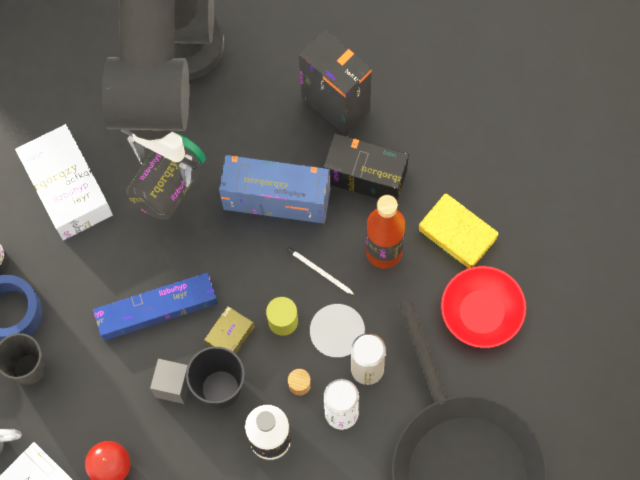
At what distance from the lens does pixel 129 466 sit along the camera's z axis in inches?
95.29

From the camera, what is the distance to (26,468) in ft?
7.924

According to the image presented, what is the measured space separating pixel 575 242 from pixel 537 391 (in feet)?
0.855

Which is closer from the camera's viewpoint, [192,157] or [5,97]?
[192,157]

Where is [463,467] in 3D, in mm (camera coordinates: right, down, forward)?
(226, 358, 2438)

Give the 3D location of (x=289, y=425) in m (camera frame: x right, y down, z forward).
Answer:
(-0.049, 0.296, 2.468)

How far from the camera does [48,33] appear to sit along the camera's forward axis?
2.690 metres

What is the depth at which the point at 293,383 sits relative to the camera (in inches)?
96.61

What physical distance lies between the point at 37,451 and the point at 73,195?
0.419 meters

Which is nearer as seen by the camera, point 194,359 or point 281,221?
point 194,359

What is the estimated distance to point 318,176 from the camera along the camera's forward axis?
98.21 inches

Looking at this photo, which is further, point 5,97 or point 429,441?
point 5,97

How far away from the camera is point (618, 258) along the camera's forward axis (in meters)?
2.544

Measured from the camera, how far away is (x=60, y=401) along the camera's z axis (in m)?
2.487

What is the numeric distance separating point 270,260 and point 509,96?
49.8cm

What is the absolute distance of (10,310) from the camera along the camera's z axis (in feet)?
8.320

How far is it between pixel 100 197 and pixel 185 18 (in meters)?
0.323
